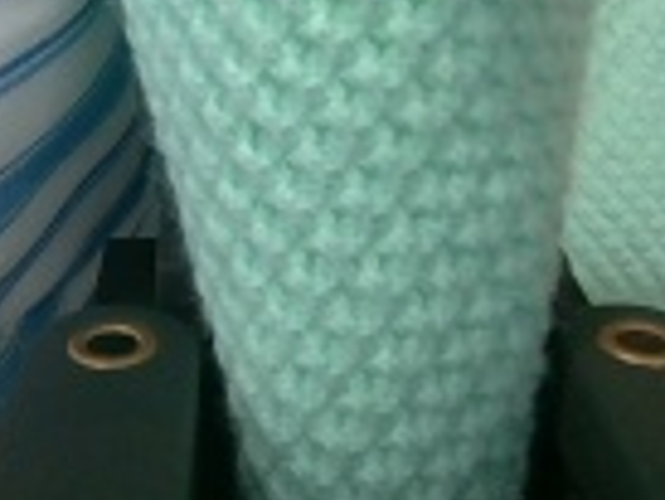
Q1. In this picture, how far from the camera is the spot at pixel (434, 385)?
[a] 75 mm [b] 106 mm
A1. [a] 75 mm

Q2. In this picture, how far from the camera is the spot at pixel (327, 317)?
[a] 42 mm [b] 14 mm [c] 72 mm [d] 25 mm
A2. [c] 72 mm

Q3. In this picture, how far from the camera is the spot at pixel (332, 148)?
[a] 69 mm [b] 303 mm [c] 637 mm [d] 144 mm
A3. [a] 69 mm

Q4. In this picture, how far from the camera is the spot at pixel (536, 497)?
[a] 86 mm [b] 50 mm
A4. [a] 86 mm

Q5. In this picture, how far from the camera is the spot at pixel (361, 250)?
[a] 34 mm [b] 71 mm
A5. [b] 71 mm

